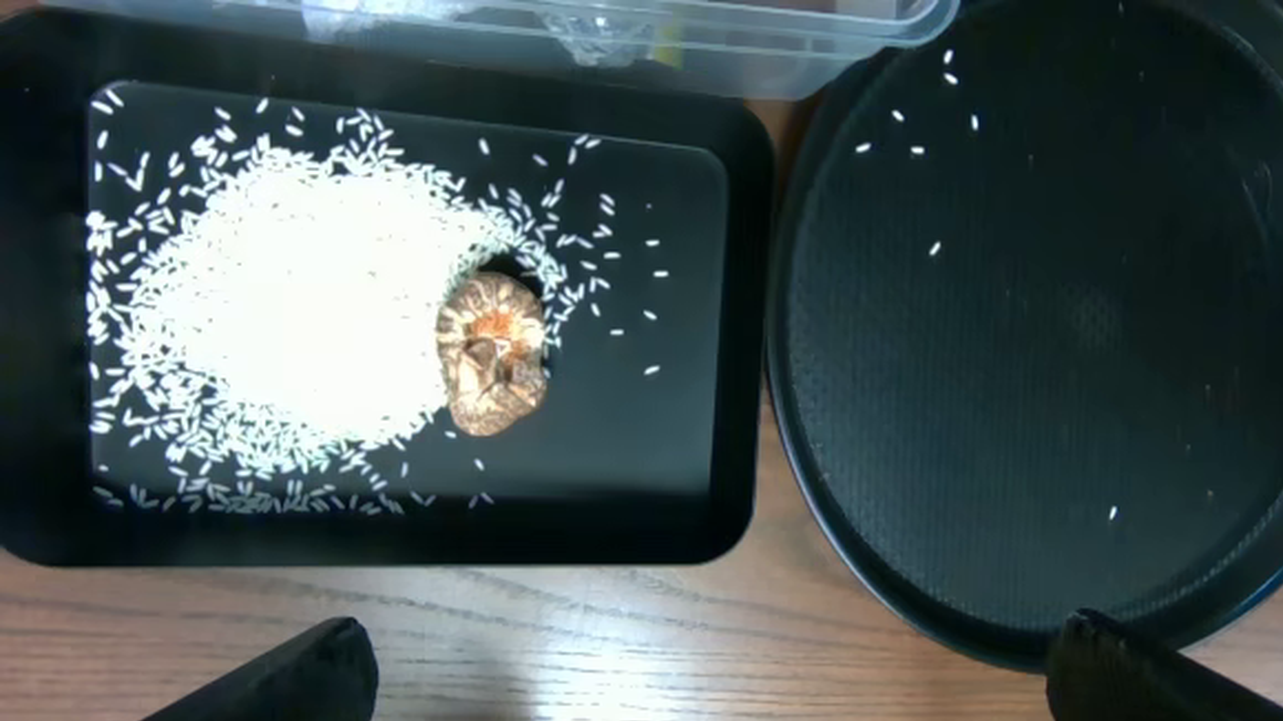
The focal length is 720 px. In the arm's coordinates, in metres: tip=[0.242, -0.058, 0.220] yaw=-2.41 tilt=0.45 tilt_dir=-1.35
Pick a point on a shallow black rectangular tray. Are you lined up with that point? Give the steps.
Shallow black rectangular tray: pixel (622, 478)
Going straight down, the gripper lands at: (592, 438)
Offset right in the picture ~ 0.013 m
Offset up in the picture ~ -0.018 m
Picture right, in the arm's axes = (cos(yaw), sin(yaw)) = (cos(-2.41), sin(-2.41)) = (-0.744, -0.668)
Picture up, in the arm's axes = (-sin(yaw), cos(yaw)) = (0.668, -0.744)
Move = offset right * picture right + offset up * picture up = 0.013 * (-0.744, -0.668) + (-0.018) * (0.668, -0.744) = (-0.022, 0.005) m
Goal = tip + move = (0.242, -0.058) + (-0.022, 0.005) = (0.220, -0.053) m
Distance to move = sqrt((-0.022)**2 + 0.005**2) = 0.023 m
Lined up (within 0.02 m)? 0.023 >= 0.02, so no
